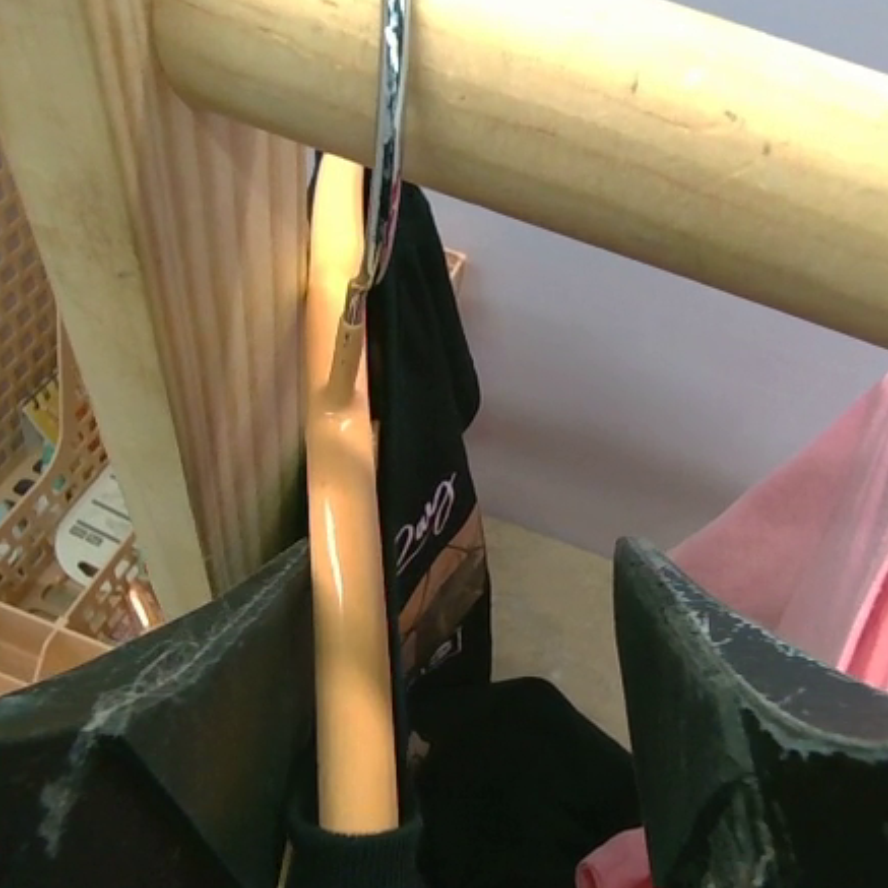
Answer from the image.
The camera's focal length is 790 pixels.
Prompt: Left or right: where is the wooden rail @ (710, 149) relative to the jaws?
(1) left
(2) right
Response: 2

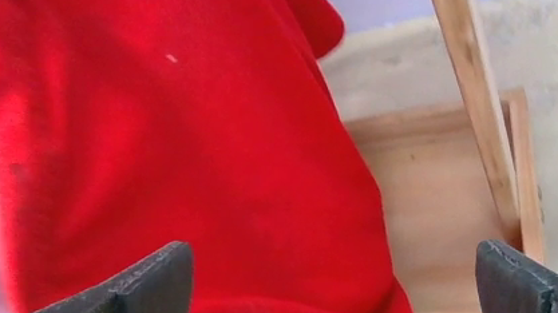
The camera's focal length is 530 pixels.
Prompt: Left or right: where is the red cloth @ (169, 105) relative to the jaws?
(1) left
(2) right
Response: 1

